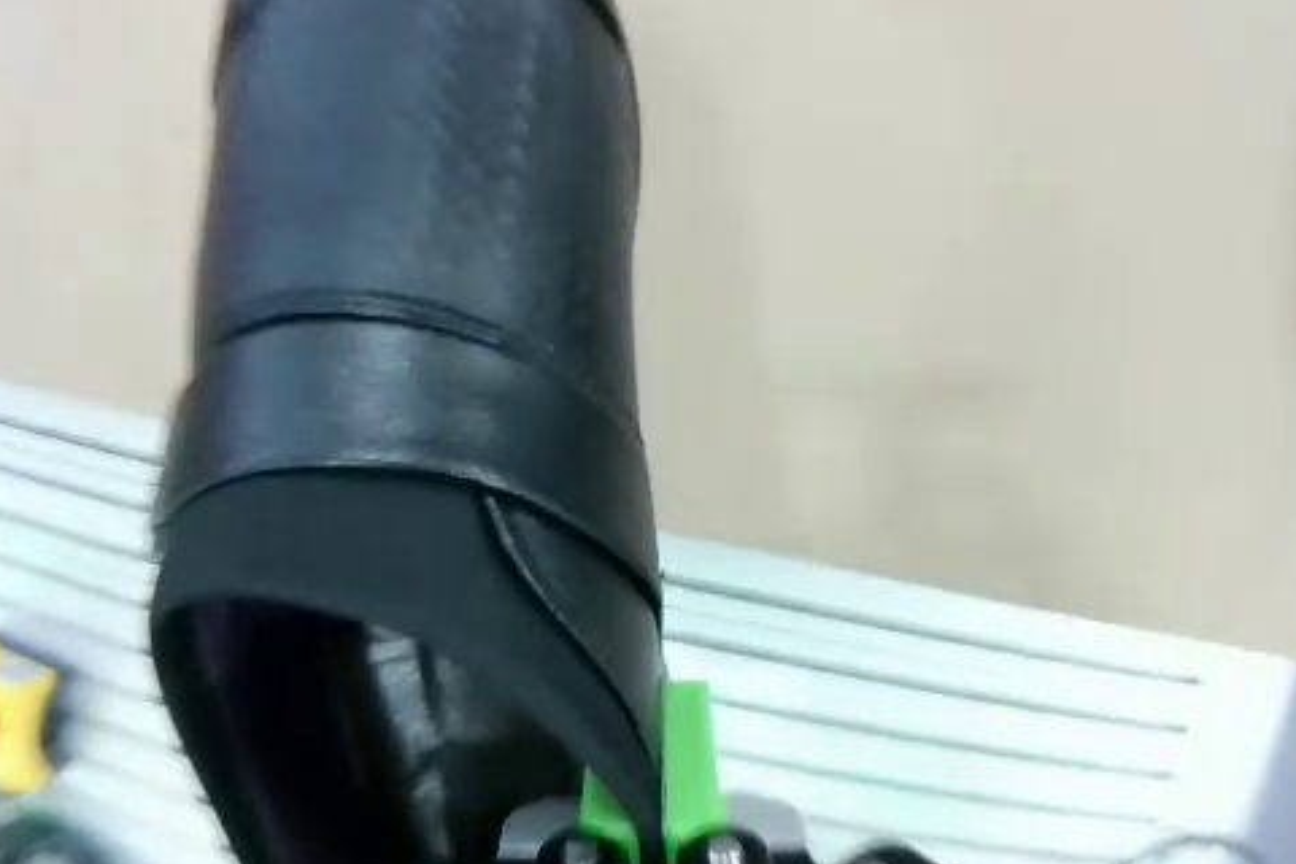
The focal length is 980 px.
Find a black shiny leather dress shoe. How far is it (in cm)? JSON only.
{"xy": [409, 584], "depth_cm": 10.2}
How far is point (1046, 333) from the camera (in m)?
0.362
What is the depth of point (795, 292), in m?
0.368
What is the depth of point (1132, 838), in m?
0.512
